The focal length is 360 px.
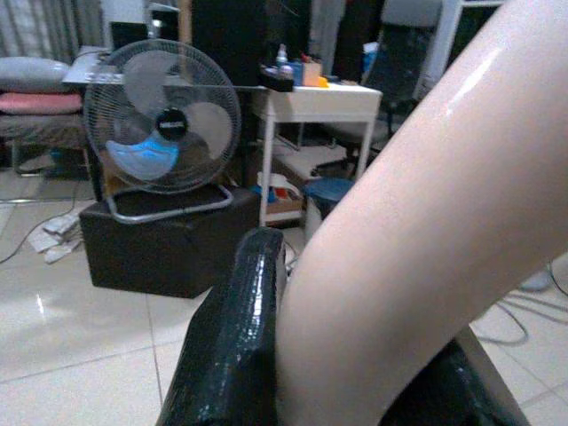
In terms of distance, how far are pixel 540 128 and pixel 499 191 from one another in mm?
12

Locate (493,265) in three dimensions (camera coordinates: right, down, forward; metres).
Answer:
(0.039, 0.011, 0.067)

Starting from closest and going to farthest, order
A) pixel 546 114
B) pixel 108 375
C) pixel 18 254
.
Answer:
1. pixel 546 114
2. pixel 108 375
3. pixel 18 254

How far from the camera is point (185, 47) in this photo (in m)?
0.99

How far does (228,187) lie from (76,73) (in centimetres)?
62.5

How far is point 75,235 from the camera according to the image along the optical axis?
1371mm

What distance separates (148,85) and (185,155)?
0.700ft

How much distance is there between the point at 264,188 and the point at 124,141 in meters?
0.57

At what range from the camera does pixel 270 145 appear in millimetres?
1347

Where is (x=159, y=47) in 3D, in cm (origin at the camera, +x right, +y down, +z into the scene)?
(-33.7, -43.2, 96.3)

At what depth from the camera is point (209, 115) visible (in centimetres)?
104.7

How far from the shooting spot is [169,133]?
991 millimetres

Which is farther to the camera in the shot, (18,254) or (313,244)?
(18,254)

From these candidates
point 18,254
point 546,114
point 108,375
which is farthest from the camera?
point 18,254

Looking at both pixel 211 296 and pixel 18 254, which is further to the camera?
pixel 18 254

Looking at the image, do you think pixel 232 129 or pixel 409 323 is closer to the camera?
pixel 409 323

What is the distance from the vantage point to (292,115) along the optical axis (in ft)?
4.44

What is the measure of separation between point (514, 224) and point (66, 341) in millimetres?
1195

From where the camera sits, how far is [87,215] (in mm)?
1068

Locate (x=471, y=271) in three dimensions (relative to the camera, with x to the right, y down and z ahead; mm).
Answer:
(35, 12, 67)

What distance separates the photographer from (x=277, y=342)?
63 mm

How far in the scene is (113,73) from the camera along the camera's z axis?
3.037 feet
